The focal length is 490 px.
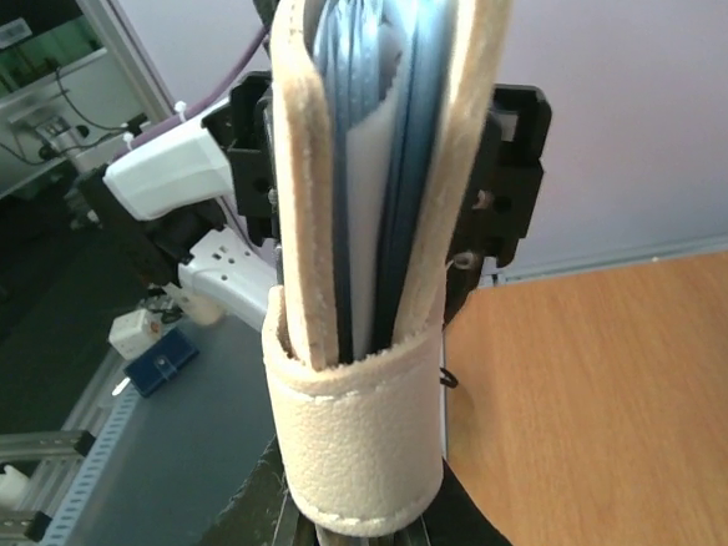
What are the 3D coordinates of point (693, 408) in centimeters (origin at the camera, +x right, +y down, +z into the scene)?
(31.9, 13.1, 48.1)

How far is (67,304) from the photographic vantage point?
9.327 ft

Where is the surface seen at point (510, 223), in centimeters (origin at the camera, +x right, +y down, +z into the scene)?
(5.3, -1.8, 18.1)

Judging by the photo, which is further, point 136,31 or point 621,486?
point 136,31

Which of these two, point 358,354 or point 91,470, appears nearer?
point 358,354

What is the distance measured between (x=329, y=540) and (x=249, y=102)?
0.432 feet

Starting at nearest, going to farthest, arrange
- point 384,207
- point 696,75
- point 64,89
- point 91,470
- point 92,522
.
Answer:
point 384,207 → point 696,75 → point 92,522 → point 91,470 → point 64,89

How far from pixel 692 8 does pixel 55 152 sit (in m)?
0.84

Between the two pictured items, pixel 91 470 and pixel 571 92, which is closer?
pixel 571 92

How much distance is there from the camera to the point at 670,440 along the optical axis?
1.524 ft

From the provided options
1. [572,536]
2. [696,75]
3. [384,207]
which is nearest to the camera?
[384,207]

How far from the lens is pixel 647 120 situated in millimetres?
589

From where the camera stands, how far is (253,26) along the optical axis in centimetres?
56.0

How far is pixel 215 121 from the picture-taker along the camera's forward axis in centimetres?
28.5

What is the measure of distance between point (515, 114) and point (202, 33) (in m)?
0.54

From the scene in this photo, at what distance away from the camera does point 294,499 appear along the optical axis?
62 mm

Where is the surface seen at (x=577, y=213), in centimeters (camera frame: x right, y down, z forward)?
(29.6, -8.2, 68.6)

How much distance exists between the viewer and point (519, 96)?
15.4 cm

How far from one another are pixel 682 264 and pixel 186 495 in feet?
2.19

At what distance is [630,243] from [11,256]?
426.0cm

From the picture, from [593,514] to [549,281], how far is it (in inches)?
12.01

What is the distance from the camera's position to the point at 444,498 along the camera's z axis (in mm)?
64

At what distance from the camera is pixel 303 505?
0.198 ft
